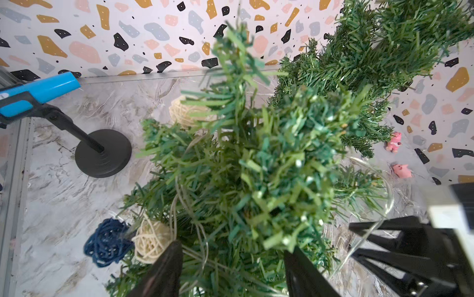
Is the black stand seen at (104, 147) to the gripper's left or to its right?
left

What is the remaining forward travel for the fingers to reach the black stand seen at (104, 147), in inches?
11.6

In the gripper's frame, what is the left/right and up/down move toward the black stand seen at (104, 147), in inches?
left 12.0, down 3.0

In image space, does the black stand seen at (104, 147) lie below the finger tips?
no

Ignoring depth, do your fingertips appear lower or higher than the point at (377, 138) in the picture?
lower

